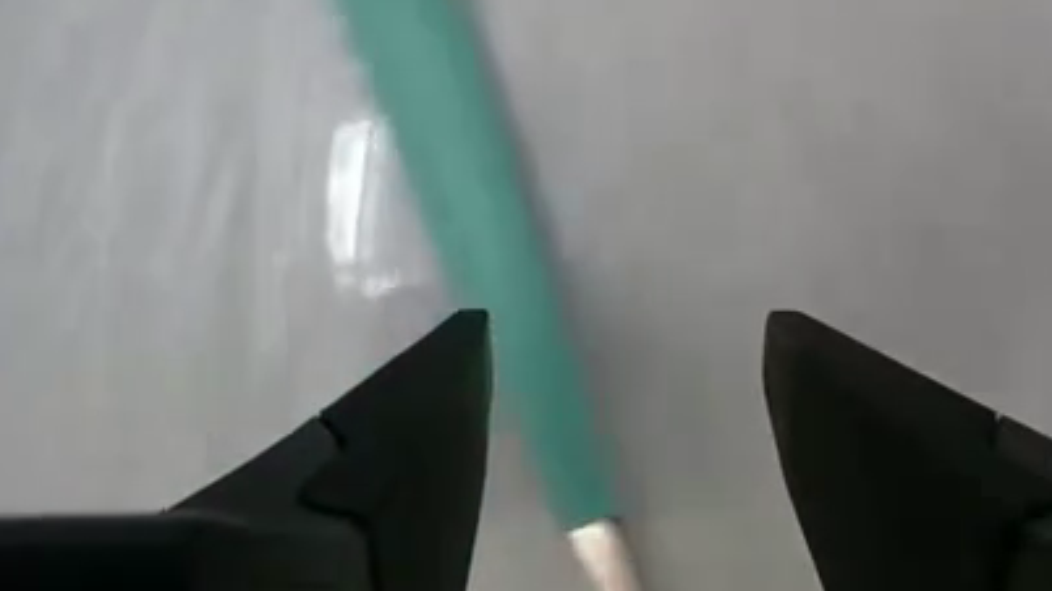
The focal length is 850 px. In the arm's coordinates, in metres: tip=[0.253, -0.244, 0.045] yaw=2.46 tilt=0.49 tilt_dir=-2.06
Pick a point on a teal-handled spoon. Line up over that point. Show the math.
Teal-handled spoon: pixel (464, 171)
Where the gripper would land: (632, 336)
Gap right in the picture ≈ -0.032 m
Gap up in the picture ≈ 0.032 m
Picture right, in the arm's axes = (cos(yaw), sin(yaw)) = (cos(2.46), sin(2.46)) = (-0.777, 0.630)
Picture up, in the arm's axes = (-sin(yaw), cos(yaw)) = (-0.630, -0.777)
Move = gap right × picture right + gap up × picture up = -0.032 × (-0.777, 0.630) + 0.032 × (-0.630, -0.777) = (0.005, -0.045) m
Goal = tip + move = (0.253, -0.244) + (0.005, -0.045) = (0.258, -0.289) m
Distance to move = √(0.005² + (-0.045)²) = 0.045 m
Lined up to begin with (within 0.02 m)? 0.045 ≥ 0.02, so no
